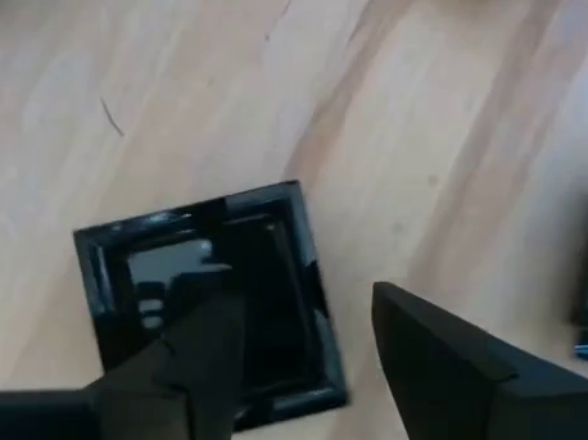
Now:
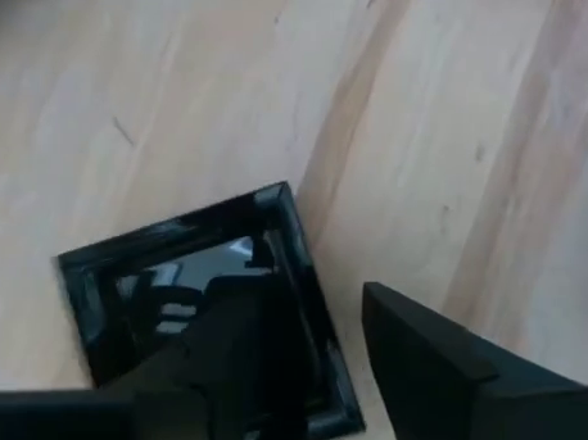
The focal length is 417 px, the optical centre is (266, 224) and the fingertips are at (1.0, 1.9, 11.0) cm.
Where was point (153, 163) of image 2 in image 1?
[139, 157]
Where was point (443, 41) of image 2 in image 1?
[412, 79]
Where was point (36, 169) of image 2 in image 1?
[21, 150]
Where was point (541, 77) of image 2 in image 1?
[489, 122]
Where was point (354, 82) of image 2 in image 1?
[331, 105]
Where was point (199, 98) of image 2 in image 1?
[188, 100]
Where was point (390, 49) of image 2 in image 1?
[366, 79]
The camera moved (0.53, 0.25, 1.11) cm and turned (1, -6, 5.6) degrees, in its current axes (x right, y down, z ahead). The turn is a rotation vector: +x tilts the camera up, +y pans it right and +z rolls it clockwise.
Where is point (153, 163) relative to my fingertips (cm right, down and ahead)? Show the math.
Match in image 1: (139, 157)
Lens distortion: small
With the camera's turn undone = (139, 157) rotated by (-1, 6, -5.6) degrees = (180, 176)
Disparity in x = 180 - 153 = 27 px
Pixels from centre = 180 - 266 = -86 px
Depth = (focal length · move right - pixels from centre · move ahead) / disparity = (417 · 0.53 - (-86) · 1.11) / 27 = (221.01 - (-95.46)) / 27 = 316.47 / 27 = 11.7 cm
Right of the camera = (x - centre x) · depth / focal length = (153 - 266) · 11.7 / 417 = -3.2 cm
Down from the camera = (y - centre y) · depth / focal length = (163 - 224) · 11.7 / 417 = -1.7 cm
Offset = (right, down, depth) - fingertips = (-3.2, -1.7, 11.7) - (1.0, 1.9, 11.0) = (-4.2, -3.6, 0.7) cm
Between the fingers? no
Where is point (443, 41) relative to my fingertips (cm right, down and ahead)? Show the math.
Match in image 1: (412, 79)
Lens distortion: small
With the camera's turn undone = (412, 79) rotated by (-1, 6, -5.6) degrees = (447, 65)
Disparity in y = 65 - 41 = 24 px
Pixels from centre = 65 - 224 = -159 px
Depth = (focal length · move down - pixels from centre · move ahead) / disparity = (417 · 0.25 - (-159) · 1.11) / 24 = (104.25 - (-176.49)) / 24 = 280.74 / 24 = 11.7 cm
Right of the camera = (x - centre x) · depth / focal length = (443 - 266) · 11.7 / 417 = 5.0 cm
Down from the camera = (y - centre y) · depth / focal length = (41 - 224) · 11.7 / 417 = -5.1 cm
Offset = (right, down, depth) - fingertips = (5.0, -5.1, 11.7) - (1.0, 1.9, 11.0) = (4.0, -7.0, 0.7) cm
Between the fingers? no
